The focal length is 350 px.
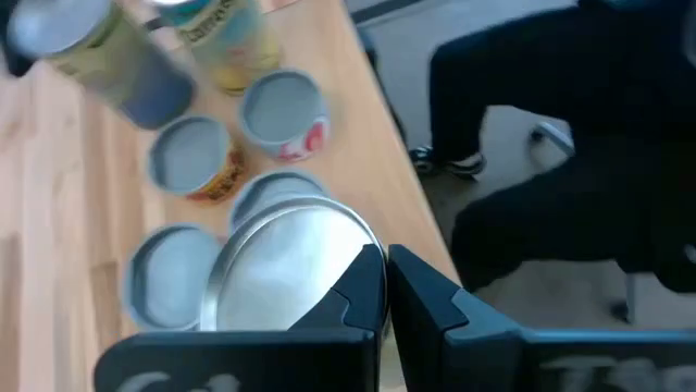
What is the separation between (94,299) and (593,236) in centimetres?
68.5

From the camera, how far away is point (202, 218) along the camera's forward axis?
270 mm

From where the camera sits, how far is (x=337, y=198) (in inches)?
10.16

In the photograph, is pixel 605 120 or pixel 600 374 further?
pixel 605 120

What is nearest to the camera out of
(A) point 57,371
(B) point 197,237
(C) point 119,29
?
(B) point 197,237

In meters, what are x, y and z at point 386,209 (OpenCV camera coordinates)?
(0.025, 0.007, 0.250)

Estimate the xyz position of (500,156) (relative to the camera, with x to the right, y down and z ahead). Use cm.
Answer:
(49.0, -14.3, 115.6)

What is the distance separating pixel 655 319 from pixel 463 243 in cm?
70.2

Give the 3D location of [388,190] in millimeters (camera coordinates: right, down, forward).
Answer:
(27, -7, 254)

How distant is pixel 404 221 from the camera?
0.805 ft

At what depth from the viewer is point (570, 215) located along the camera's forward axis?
1.721 feet

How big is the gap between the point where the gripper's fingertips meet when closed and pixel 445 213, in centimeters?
105.4

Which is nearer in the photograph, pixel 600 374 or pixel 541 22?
pixel 600 374

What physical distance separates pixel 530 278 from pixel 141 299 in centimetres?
106.6

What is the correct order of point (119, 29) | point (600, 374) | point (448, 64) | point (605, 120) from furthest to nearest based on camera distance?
point (448, 64) → point (605, 120) → point (119, 29) → point (600, 374)

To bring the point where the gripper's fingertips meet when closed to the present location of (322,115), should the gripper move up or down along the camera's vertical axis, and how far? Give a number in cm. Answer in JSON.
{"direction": "up", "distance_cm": 8.1}

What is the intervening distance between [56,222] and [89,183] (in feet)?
0.217

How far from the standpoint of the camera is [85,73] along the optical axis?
24.0 centimetres

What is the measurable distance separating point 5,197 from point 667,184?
916 mm

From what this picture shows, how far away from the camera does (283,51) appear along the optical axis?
30.9cm

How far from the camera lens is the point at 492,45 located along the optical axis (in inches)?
25.25

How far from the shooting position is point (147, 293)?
8.34 inches

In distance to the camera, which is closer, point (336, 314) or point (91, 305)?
point (336, 314)

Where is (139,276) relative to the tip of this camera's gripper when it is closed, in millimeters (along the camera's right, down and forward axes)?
(-140, 28, 106)

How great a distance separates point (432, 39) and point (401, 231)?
4.276 feet

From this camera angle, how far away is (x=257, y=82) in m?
0.272

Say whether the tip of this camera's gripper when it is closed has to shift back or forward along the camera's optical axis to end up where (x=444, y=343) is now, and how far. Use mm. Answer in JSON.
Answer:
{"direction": "back", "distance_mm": 51}
